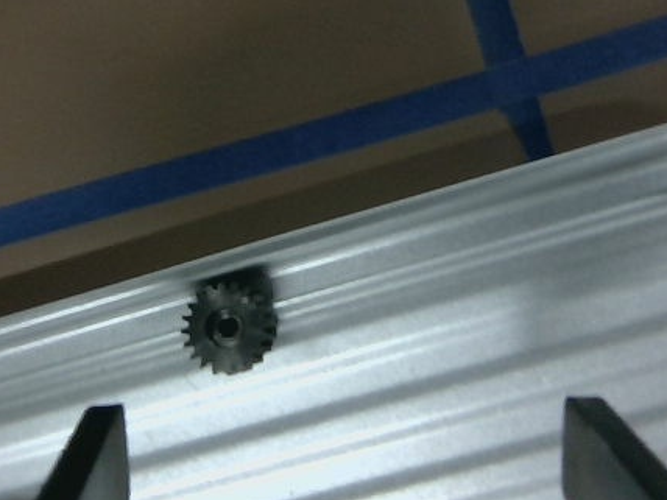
Planning a pinch grasp on the small dark gear: how wide is it? (Unit: centimetres) Use a full sentence.
The width across the small dark gear works out to 2.1 cm.
what is distance of the small dark gear to the camera
(Unit: centimetres) Use a full sentence.
The small dark gear lies at roughly 17.4 cm from the camera.
